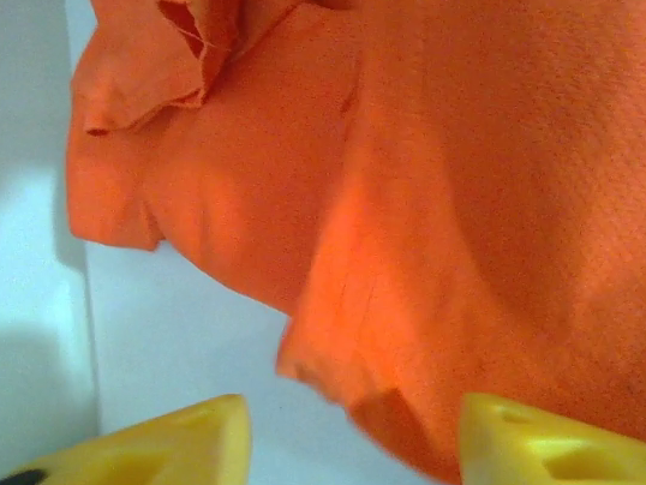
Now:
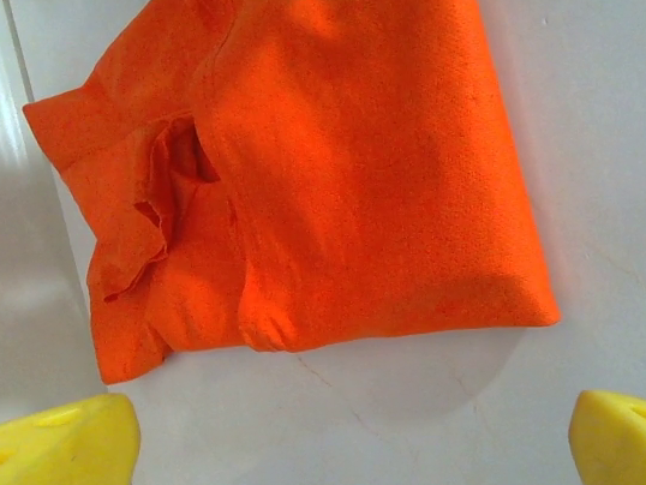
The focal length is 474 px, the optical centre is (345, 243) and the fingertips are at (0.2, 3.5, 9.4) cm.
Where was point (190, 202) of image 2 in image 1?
[269, 31]
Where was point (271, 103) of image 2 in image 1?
out of view
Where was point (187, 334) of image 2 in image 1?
[200, 243]
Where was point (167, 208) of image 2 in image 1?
[222, 33]
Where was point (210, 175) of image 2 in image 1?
out of view
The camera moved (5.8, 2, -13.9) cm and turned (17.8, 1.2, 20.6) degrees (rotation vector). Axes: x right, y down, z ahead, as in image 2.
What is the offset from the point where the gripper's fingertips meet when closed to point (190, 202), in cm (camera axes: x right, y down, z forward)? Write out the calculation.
Same point in image 1: (269, 31)
Lens distortion: small
Without the rotation = (269, 31) rotated by (-17.8, -1.2, -20.6) degrees = (225, 225)
Parallax in x = 225 - 190 = 35 px
Pixels from centre = 225 - 345 = -120 px
Depth = (focal length * move right - pixels from centre * move ahead) / parallax = (474 * 5.8 - (-120) * (-13.9)) / 35 = (2749.2 - 1668) / 35 = 1081.2 / 35 = 30.9 cm
Right of the camera = (x - centre x) * depth / focal length = (190 - 345) * 30.9 / 474 = -10.1 cm
Down from the camera = (y - centre y) * depth / focal length = (202 - 243) * 30.9 / 474 = -2.7 cm
Offset = (right, down, depth) - fingertips = (-10.1, -2.7, 30.9) - (0.2, 3.5, 9.4) = (-10.3, -6.2, 21.5) cm
Between the fingers? no
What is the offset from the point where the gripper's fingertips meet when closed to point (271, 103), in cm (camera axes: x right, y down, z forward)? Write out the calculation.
Same point in image 1: out of view, so can't triangulate
Depth ~ 23.1 cm
Right of the camera = (x - centre x) * depth / focal length = (271 - 345) * 23.1 / 474 = -3.6 cm
Down from the camera = (y - centre y) * depth / focal length = (103 - 243) * 23.1 / 474 = -6.8 cm
Offset = (right, down, depth) - fingertips = (-3.6, -6.8, 23.1) - (0.2, 3.5, 9.4) = (-3.8, -10.3, 13.7) cm
Between the fingers? no
